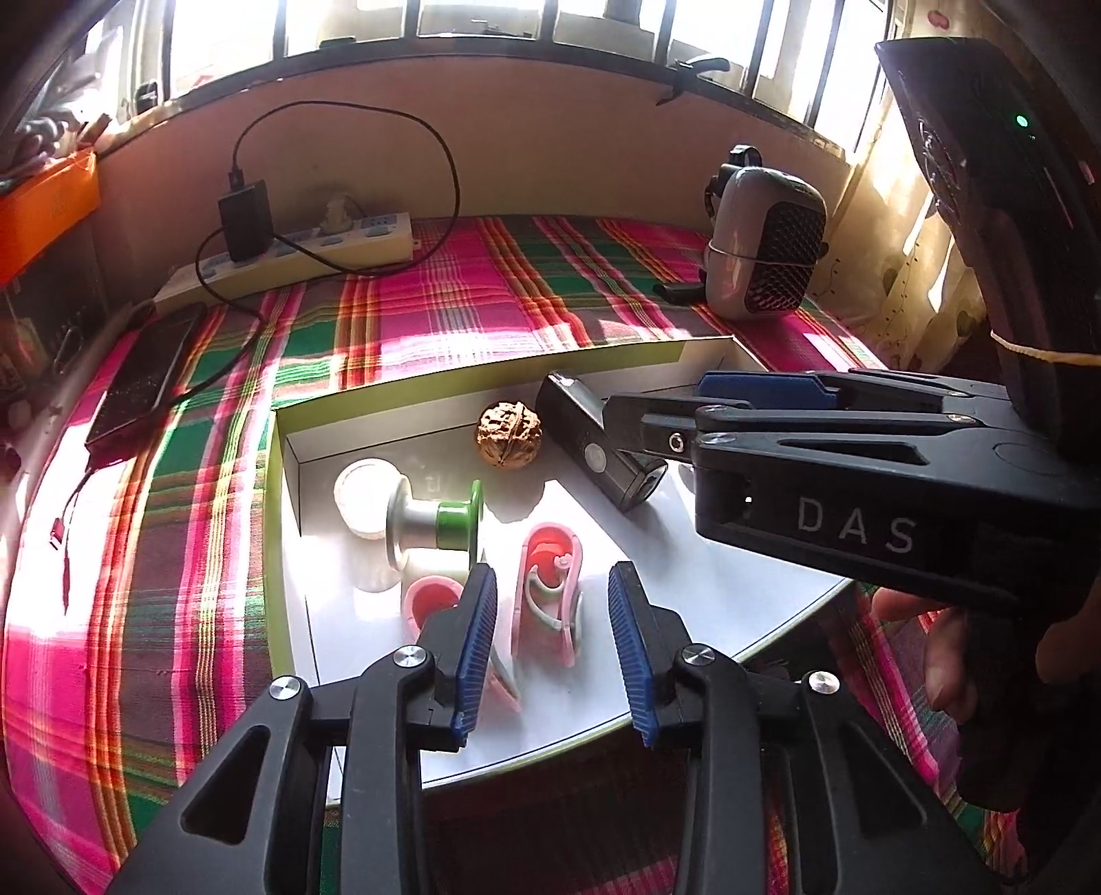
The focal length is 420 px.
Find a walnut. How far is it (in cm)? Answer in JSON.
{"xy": [510, 436], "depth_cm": 16.8}
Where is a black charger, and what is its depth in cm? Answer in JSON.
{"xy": [244, 222], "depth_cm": 24.4}
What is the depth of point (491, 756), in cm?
11.0
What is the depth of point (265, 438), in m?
0.177
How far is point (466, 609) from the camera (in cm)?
9.5
